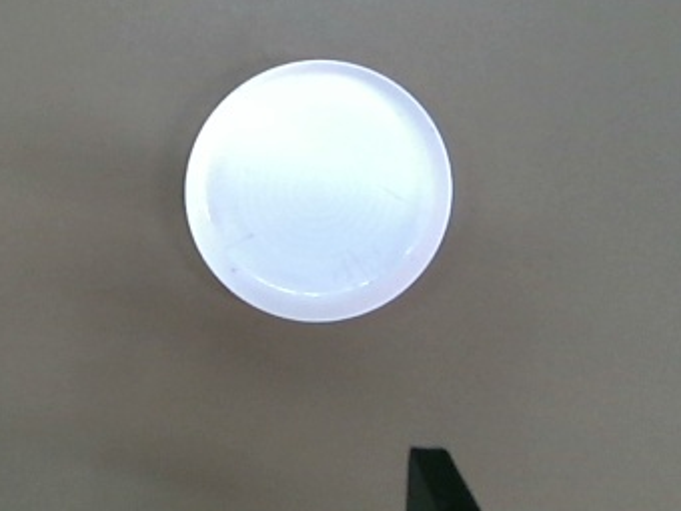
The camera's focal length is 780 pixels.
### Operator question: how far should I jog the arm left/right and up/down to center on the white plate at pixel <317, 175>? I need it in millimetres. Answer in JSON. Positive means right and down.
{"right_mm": 70, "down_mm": -20}

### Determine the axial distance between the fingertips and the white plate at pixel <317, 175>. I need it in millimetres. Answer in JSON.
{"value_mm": 391}

